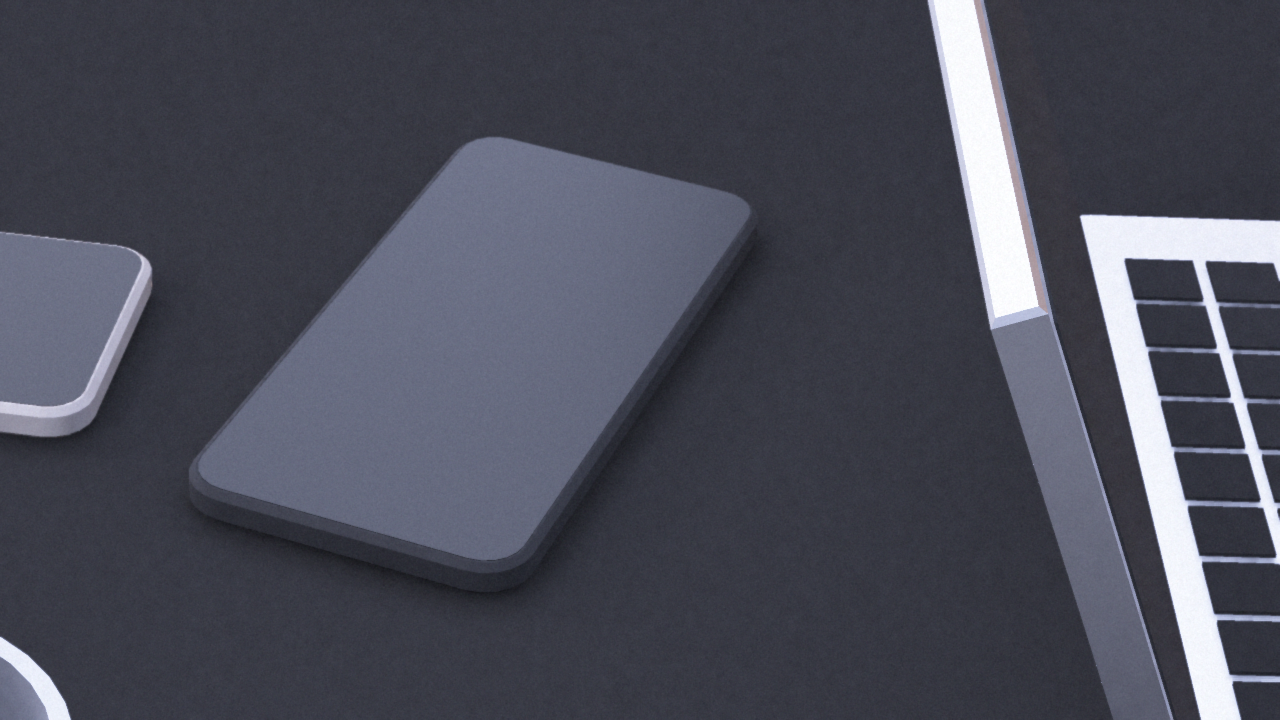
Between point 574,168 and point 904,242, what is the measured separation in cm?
8.1

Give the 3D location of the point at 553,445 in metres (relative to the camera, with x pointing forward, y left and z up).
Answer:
(0.736, 0.018, -0.018)

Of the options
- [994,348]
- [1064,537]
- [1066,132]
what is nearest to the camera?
[1064,537]

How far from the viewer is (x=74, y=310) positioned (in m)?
0.77

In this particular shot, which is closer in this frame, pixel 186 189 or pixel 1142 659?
pixel 1142 659

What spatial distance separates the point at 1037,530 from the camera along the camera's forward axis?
0.73 m

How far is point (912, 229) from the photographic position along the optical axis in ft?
2.73

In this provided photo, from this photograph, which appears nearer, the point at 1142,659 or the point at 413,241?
the point at 1142,659

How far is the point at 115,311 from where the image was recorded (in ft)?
2.52

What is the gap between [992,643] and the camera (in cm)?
70.2

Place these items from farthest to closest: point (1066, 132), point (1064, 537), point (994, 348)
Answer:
1. point (1066, 132)
2. point (994, 348)
3. point (1064, 537)

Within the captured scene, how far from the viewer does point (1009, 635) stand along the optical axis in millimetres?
705

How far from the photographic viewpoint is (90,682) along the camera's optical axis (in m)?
0.68

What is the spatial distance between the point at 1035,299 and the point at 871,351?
320 mm

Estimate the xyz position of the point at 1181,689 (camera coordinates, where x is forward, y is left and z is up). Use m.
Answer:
(0.581, -0.091, -0.055)

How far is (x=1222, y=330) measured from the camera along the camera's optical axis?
0.78 metres

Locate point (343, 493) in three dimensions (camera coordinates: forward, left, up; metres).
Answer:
(0.718, 0.062, -0.028)

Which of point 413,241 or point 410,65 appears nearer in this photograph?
point 413,241

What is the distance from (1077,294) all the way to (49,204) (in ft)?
1.00

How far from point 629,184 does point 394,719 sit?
194mm

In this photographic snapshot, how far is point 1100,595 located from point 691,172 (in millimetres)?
367

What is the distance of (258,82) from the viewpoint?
87.1 centimetres
